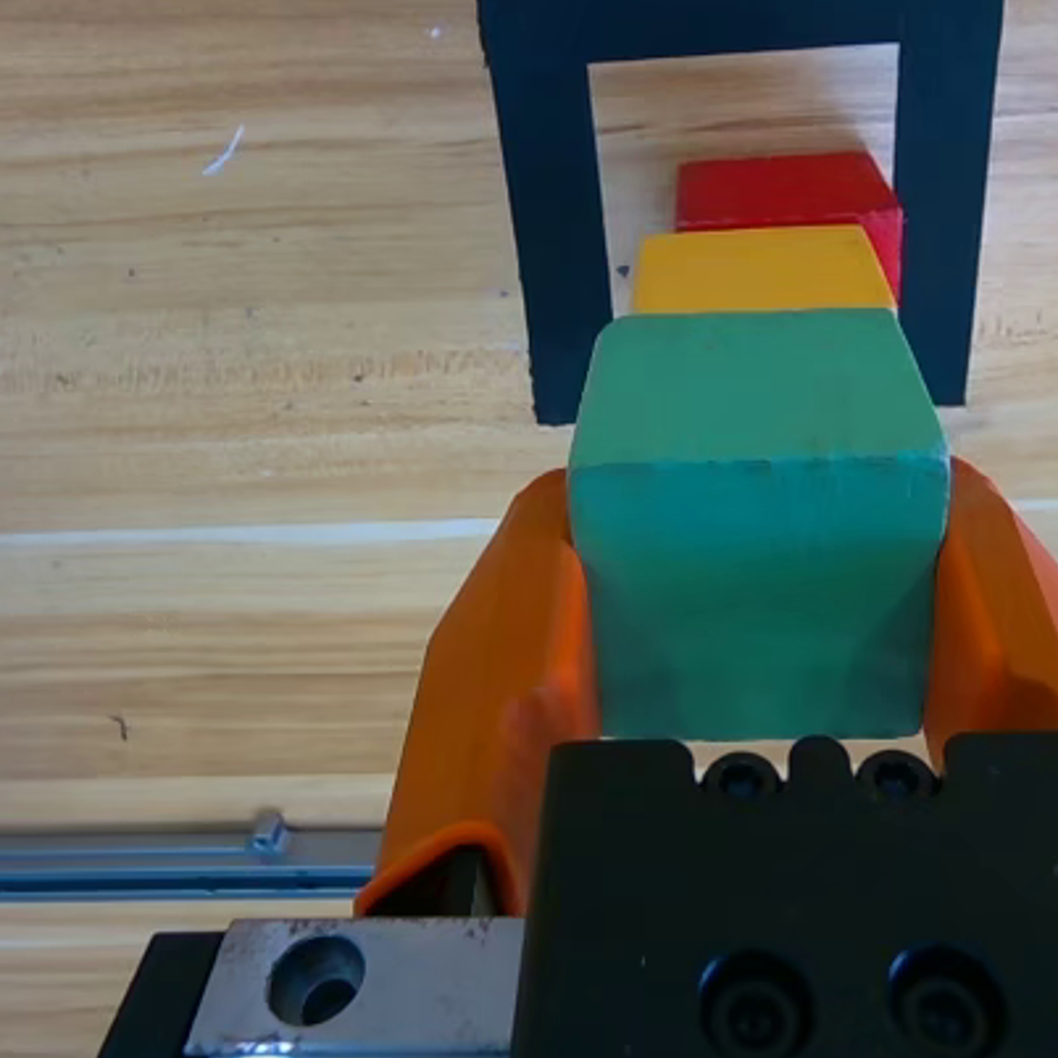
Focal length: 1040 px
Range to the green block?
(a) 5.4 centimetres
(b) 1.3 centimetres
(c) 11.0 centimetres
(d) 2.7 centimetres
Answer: (c) 11.0 centimetres
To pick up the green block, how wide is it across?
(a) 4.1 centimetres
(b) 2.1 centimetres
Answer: (a) 4.1 centimetres
